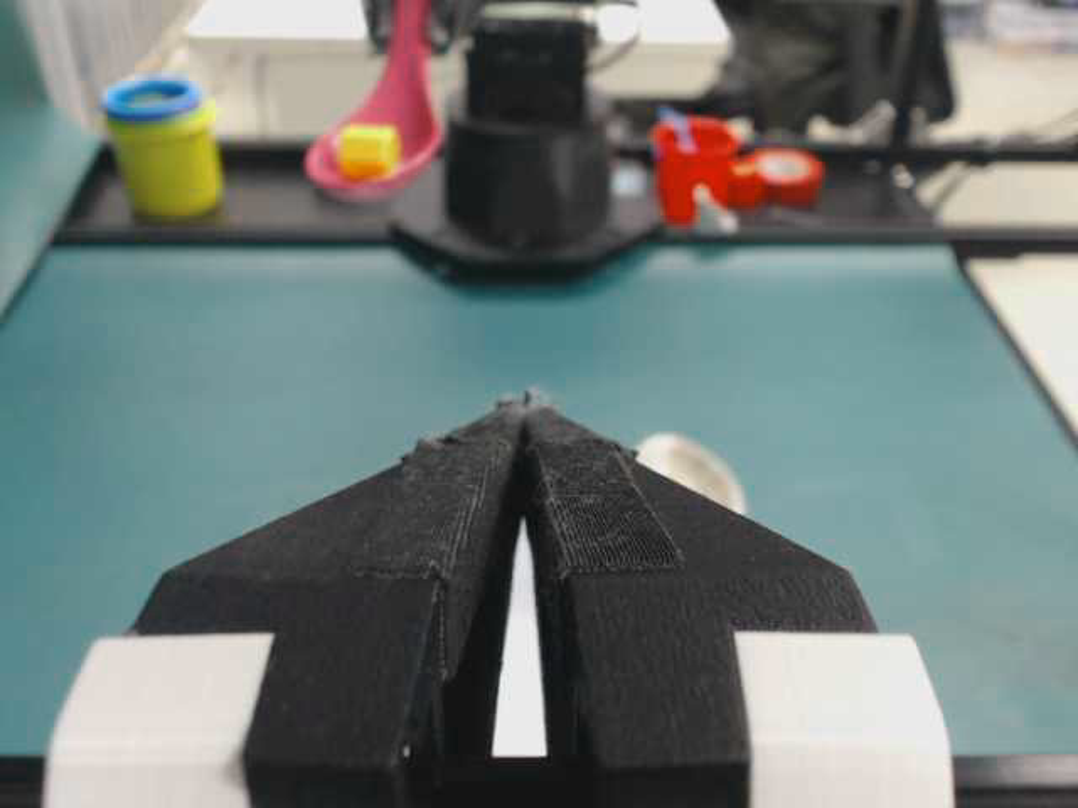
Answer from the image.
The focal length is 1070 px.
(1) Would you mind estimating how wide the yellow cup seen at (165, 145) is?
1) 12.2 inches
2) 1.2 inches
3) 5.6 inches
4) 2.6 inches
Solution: 4) 2.6 inches
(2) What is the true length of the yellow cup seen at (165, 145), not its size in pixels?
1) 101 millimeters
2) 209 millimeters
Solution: 1) 101 millimeters
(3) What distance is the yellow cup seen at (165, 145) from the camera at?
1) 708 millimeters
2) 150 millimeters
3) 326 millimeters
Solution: 1) 708 millimeters
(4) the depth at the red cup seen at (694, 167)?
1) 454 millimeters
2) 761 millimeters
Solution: 2) 761 millimeters
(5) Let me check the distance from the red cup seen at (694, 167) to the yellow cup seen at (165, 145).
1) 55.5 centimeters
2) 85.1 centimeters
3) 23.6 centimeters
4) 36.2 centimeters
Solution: 4) 36.2 centimeters
